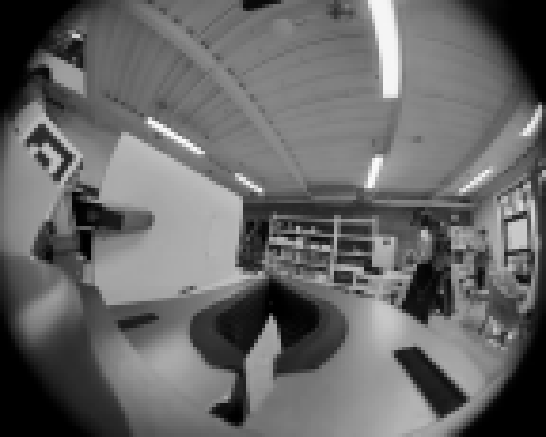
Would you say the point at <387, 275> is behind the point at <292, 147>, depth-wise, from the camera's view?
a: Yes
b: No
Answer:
b: No
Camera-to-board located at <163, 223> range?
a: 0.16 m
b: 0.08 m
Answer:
a: 0.16 m
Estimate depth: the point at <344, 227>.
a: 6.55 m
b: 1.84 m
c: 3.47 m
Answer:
c: 3.47 m
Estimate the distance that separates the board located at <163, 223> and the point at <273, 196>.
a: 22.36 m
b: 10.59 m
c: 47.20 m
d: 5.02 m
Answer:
d: 5.02 m
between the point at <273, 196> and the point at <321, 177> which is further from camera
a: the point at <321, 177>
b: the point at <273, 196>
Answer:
b: the point at <273, 196>
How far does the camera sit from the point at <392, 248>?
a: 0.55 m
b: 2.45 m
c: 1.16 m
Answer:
b: 2.45 m
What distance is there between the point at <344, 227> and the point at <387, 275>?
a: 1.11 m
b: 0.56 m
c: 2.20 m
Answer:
c: 2.20 m
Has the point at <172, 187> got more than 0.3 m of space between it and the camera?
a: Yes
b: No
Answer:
b: No
